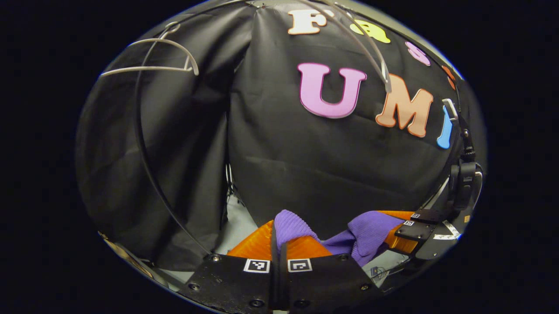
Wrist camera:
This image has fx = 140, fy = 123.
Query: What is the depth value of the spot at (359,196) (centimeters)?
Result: Approx. 63.3 centimeters.
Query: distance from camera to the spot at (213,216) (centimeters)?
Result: Approx. 70.2 centimeters.
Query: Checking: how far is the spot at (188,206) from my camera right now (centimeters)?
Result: Approx. 56.2 centimeters.
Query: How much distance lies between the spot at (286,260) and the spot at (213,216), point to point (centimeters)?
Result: Approx. 81.0 centimeters.
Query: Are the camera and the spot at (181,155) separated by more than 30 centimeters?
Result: Yes.
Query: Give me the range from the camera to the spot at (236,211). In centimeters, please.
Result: Approx. 102.8 centimeters.
